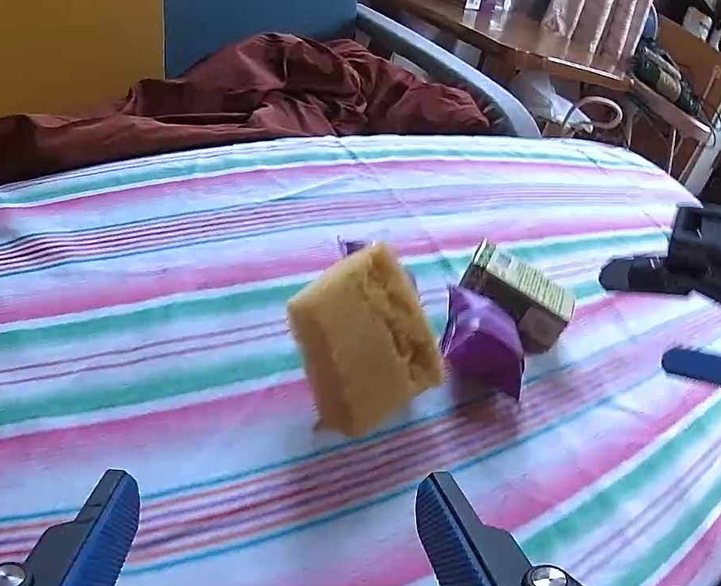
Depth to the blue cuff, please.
Not in this picture
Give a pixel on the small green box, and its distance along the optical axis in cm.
(520, 290), 28.3 centimetres
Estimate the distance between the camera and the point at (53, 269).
Around 24.4 centimetres
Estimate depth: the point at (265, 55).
Around 51.4 centimetres
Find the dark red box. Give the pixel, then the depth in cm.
Not found
